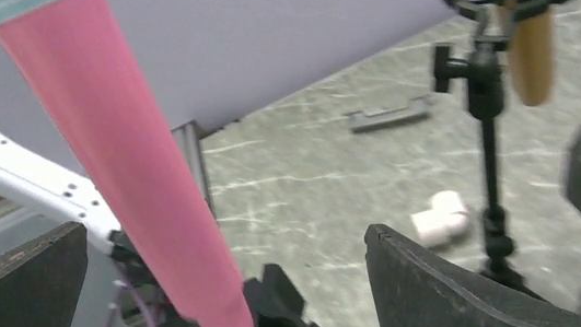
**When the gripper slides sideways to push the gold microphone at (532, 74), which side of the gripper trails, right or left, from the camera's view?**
Left

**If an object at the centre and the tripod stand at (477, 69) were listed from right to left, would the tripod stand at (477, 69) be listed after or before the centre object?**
Before

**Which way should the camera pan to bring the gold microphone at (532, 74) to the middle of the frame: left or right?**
Right

